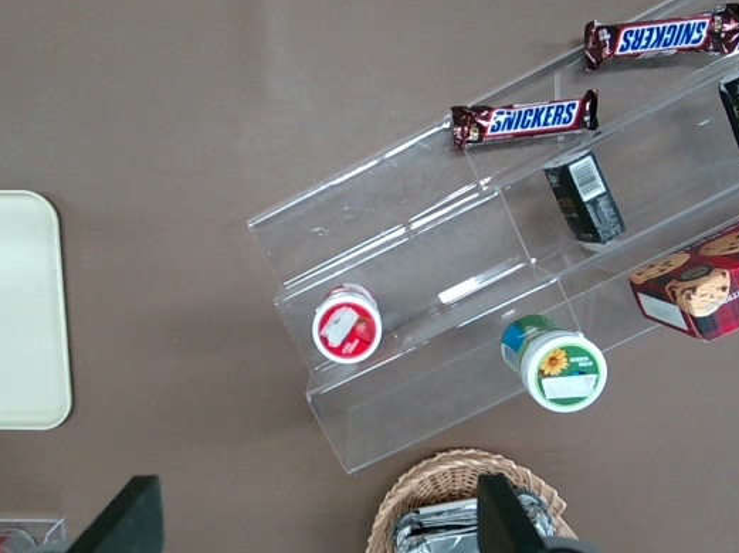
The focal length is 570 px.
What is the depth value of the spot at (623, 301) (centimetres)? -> 49.2 cm
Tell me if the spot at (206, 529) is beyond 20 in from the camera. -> Yep
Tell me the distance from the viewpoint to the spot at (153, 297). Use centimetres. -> 58.2 cm
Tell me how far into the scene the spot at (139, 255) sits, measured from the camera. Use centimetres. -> 57.6 cm
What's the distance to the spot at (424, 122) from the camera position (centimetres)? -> 55.3 cm
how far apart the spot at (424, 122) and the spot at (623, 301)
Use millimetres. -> 246 mm
